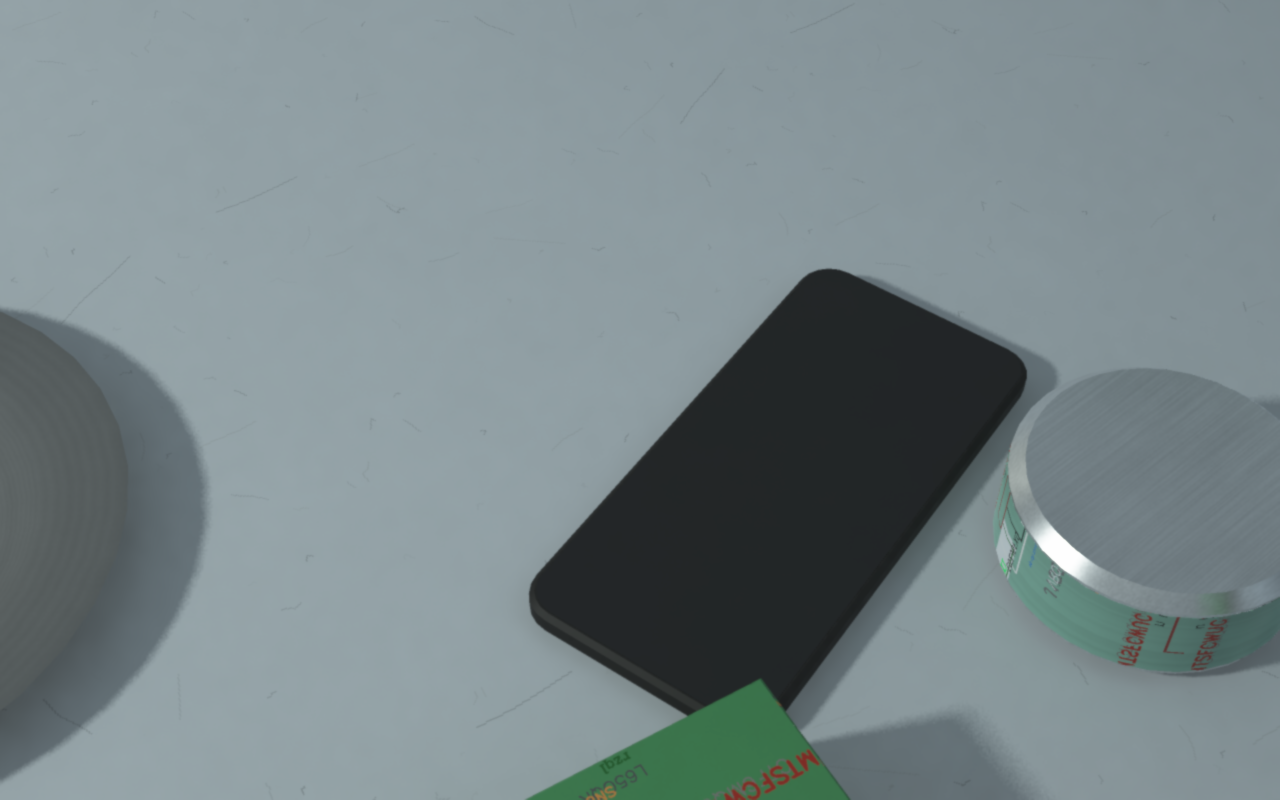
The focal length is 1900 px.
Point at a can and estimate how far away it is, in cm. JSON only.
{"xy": [1146, 519], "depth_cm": 49.7}
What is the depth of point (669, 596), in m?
0.512
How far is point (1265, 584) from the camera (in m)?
0.485
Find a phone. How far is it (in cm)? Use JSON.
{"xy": [779, 496], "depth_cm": 53.5}
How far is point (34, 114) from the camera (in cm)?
65.0
